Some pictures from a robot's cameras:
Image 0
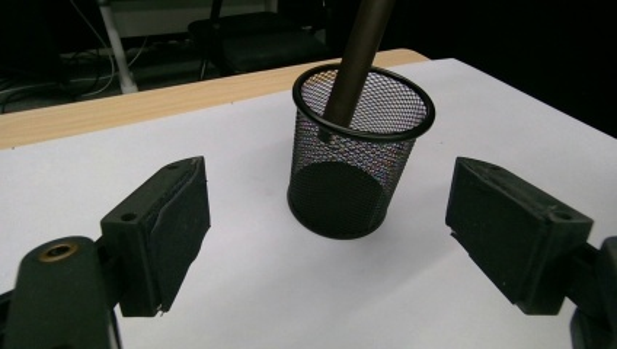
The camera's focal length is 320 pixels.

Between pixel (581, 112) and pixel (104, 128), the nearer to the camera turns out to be pixel (104, 128).
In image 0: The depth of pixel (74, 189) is 24.6 centimeters.
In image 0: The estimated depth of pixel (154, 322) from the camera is 18.2 centimeters.
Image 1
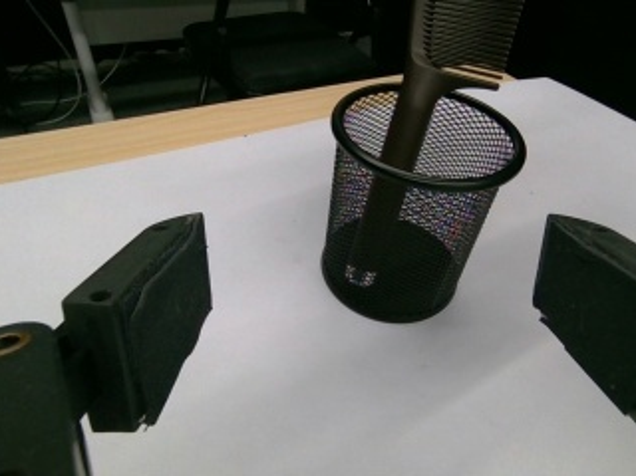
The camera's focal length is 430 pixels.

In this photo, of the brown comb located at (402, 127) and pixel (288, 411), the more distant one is pixel (288, 411).
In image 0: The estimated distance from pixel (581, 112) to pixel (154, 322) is 82.2 centimeters.
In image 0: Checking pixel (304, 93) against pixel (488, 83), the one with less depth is pixel (304, 93).
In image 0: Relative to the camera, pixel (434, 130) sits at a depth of 36.0 centimeters.
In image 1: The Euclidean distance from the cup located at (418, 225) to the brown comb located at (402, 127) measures 4.5 centimeters.
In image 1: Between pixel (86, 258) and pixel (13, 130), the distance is 154.8 centimeters.
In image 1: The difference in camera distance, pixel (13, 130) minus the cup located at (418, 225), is 129.5 centimeters.
